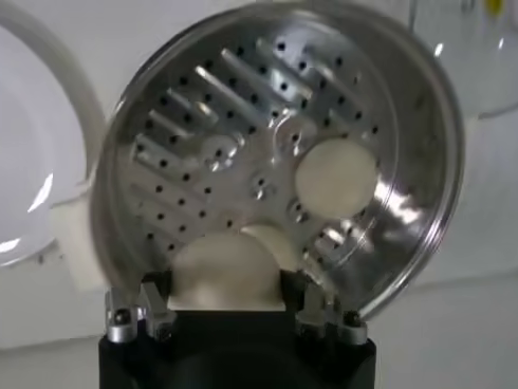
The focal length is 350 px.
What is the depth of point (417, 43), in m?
0.232
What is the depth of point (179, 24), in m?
0.402
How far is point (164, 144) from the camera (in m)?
0.307
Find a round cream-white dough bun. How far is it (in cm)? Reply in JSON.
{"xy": [337, 173], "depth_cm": 32.2}
